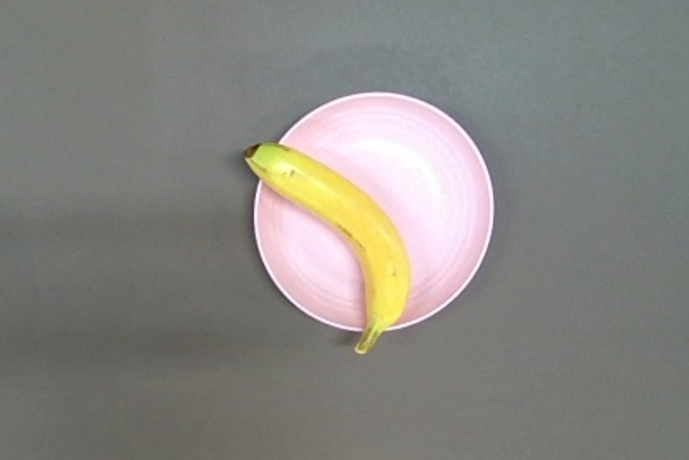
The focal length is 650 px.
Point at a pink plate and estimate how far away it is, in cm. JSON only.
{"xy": [439, 186], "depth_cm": 53.9}
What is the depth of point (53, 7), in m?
0.52
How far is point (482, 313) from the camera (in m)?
0.57
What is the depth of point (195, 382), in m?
0.60
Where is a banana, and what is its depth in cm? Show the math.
Pixel: (344, 230)
Opposite edges: (294, 148), (395, 322)
Apparent span = √((395 - 294)² + (322 - 148)²) = 201 px
Real span ≈ 16.4 cm
Distance from the camera = focal length · real span / apparent span = 650 · 16.4 / 201 = 53.0 cm
